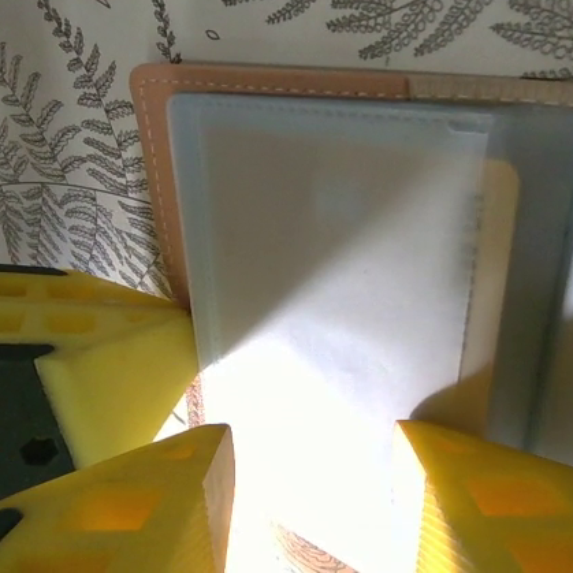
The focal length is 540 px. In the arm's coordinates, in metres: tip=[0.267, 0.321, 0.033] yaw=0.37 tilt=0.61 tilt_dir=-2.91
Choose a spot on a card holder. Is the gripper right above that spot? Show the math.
Card holder: at (386, 272)
Going straight down, the gripper lands at: (345, 414)
Gap right in the picture ≈ 0.008 m
Gap up in the picture ≈ 0.031 m
Picture right, in the arm's axes = (cos(yaw), sin(yaw)) = (cos(0.37), sin(0.37)) = (0.932, 0.362)
Picture up, in the arm's axes = (-sin(yaw), cos(yaw)) = (-0.362, 0.932)
Move = gap right × picture right + gap up × picture up = 0.008 × (0.932, 0.362) + 0.031 × (-0.362, 0.932) = (-0.004, 0.032) m
Target = tip + move = (0.267, 0.321) + (-0.004, 0.032) = (0.263, 0.353) m
Length of the move = √((-0.004)² + 0.032²) = 0.032 m
Lined up (within 0.02 m)? 0.032 ≥ 0.02, so no
